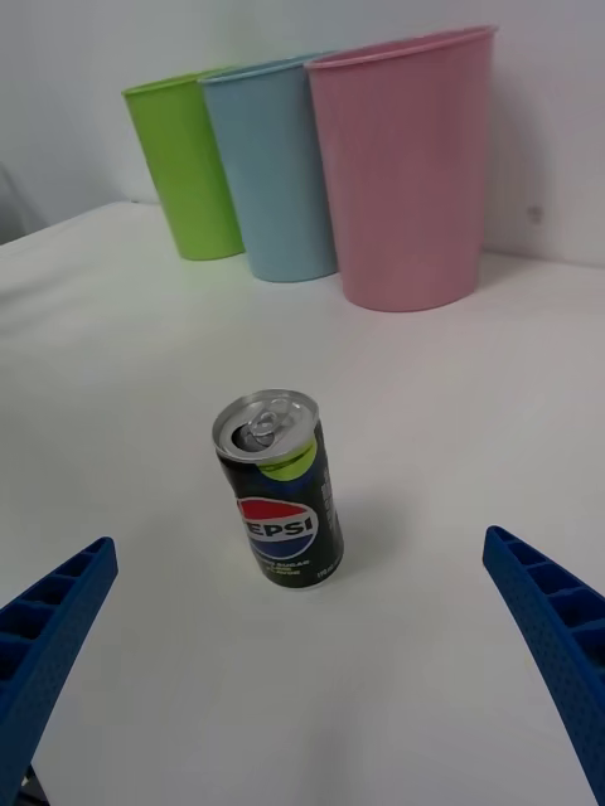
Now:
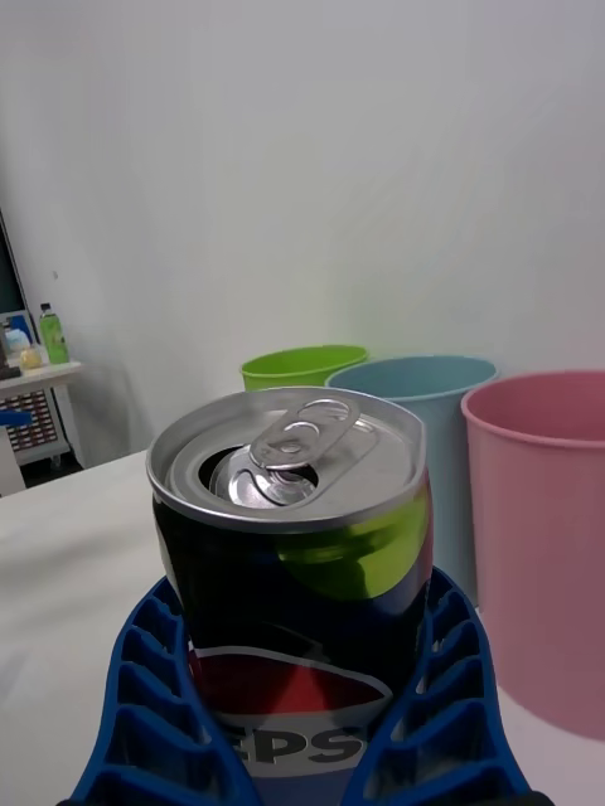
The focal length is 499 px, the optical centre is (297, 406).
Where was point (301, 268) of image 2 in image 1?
out of view
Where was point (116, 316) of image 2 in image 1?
out of view
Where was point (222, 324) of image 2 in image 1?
[99, 78]
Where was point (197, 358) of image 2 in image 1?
[80, 128]
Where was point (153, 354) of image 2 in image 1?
[31, 137]
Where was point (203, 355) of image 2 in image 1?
[86, 123]
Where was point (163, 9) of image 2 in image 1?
out of view
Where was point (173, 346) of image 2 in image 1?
[52, 121]
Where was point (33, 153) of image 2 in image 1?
out of view
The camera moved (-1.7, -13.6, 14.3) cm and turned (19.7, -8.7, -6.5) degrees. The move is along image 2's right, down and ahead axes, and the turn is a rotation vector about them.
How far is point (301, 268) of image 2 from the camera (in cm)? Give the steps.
In image 1: out of view, so can't triangulate
Depth by eye ~ 74.8 cm
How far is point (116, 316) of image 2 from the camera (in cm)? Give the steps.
In image 1: out of view, so can't triangulate
Depth by eye ~ 160.9 cm
